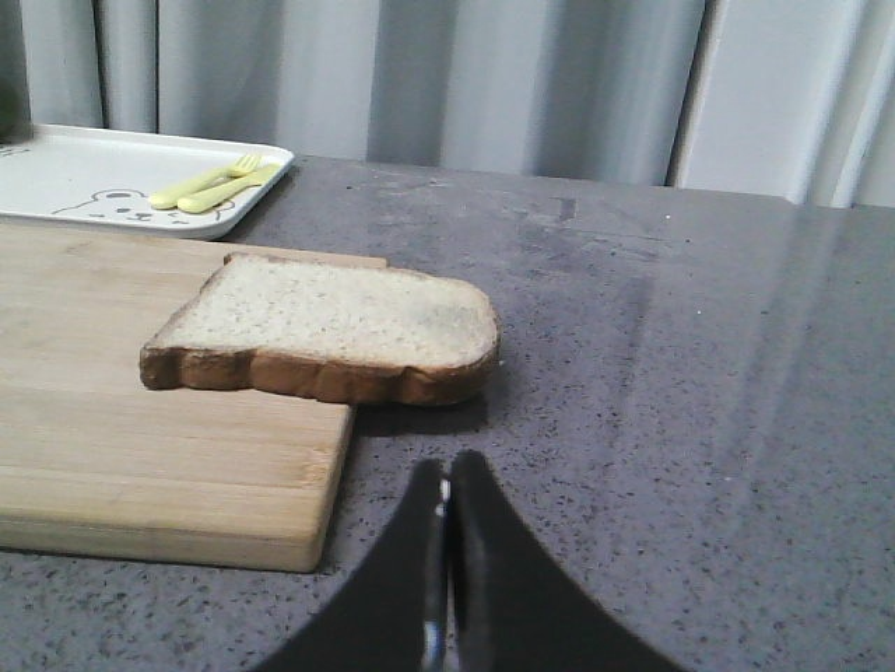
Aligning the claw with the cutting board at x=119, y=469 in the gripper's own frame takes 10.8 centimetres left and 5.3 centimetres down.
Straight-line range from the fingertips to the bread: 17.9 centimetres.
